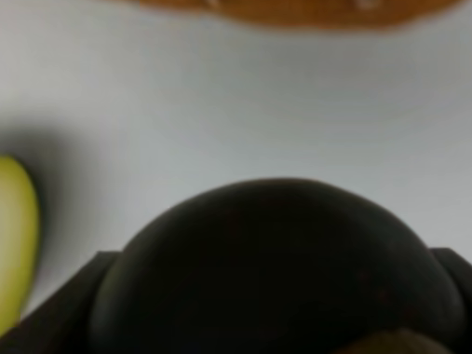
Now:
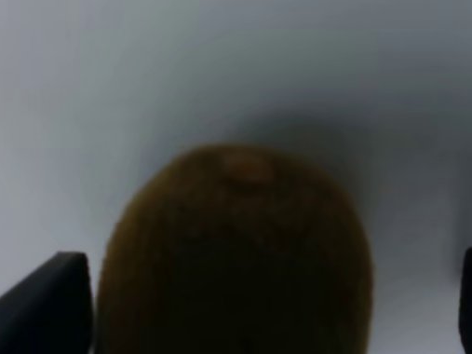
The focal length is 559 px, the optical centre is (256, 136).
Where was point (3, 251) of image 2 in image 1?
out of view
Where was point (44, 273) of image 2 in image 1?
on the gripper
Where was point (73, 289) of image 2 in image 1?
on the gripper
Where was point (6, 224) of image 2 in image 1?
out of view
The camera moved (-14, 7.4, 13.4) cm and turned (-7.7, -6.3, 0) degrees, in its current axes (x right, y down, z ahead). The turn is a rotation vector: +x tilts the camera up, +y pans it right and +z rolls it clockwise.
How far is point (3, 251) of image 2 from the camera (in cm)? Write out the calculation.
In image 1: out of view, so can't triangulate
Depth ≈ 15.7 cm
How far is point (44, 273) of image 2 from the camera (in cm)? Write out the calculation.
In image 1: it moves with the camera, so can't triangulate
Depth ≈ 10.5 cm
